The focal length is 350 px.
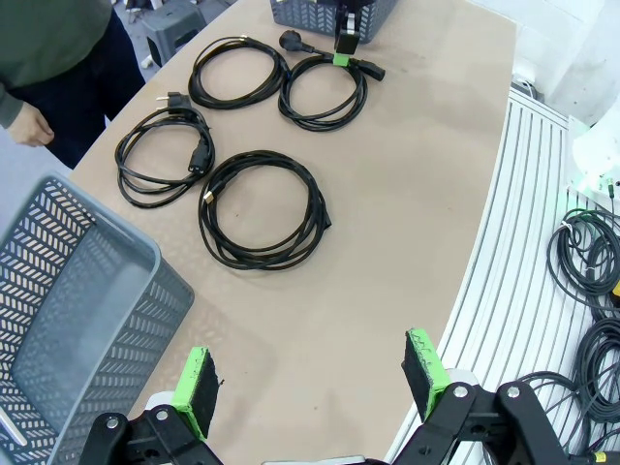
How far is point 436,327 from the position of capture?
0.385 m

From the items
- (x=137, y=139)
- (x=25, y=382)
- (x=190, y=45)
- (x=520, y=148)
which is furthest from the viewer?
(x=520, y=148)

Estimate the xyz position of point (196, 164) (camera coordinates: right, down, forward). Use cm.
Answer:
(-14.5, -9.4, 42.9)

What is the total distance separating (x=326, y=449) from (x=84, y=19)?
892 mm

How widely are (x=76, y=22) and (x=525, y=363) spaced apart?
1101 mm

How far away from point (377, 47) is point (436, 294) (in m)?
0.445

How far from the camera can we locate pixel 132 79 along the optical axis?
2.740ft

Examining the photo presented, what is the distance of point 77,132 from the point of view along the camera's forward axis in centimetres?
74.9

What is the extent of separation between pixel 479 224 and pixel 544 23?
1.095 m

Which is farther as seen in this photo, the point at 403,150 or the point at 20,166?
the point at 20,166

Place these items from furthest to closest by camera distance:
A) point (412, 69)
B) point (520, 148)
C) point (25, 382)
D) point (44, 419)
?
point (520, 148) > point (412, 69) > point (25, 382) > point (44, 419)

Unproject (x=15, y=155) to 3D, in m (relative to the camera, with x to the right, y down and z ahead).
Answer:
(-1.802, -0.501, 1.567)

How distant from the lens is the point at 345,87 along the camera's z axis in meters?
0.525

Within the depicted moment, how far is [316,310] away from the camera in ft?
1.301

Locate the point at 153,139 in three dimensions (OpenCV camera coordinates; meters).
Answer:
(-0.243, -0.153, 0.497)

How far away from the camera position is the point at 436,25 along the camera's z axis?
1.965 ft

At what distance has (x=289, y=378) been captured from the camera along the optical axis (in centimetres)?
36.7

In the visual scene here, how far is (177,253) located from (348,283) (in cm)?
21.7

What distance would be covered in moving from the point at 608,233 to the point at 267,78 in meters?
0.748

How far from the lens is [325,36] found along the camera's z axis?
580 mm

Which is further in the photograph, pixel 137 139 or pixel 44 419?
pixel 137 139

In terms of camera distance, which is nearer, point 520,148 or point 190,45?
point 190,45

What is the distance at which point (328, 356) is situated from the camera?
376 millimetres
